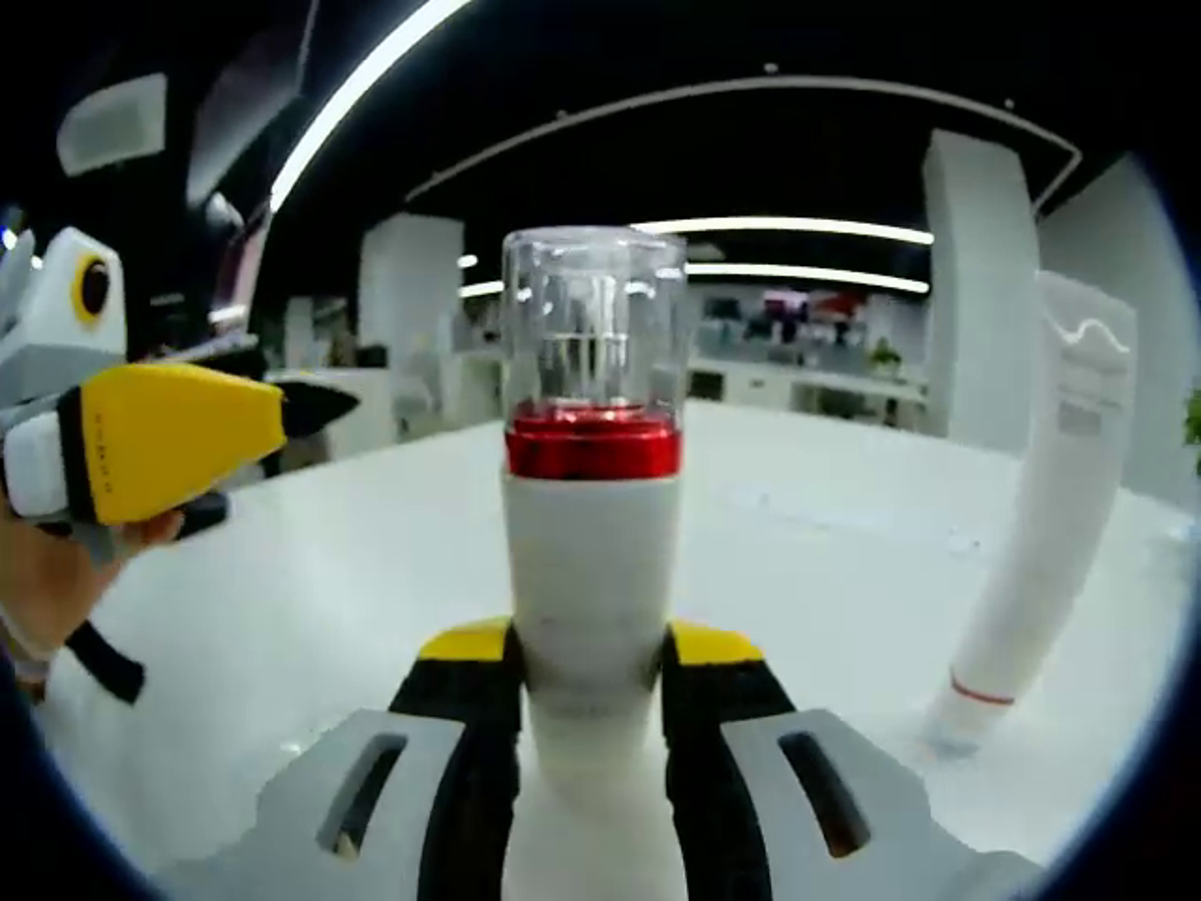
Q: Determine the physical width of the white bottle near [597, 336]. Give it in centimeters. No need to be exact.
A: 4 cm
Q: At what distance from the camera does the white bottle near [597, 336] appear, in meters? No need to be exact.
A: 0.08 m
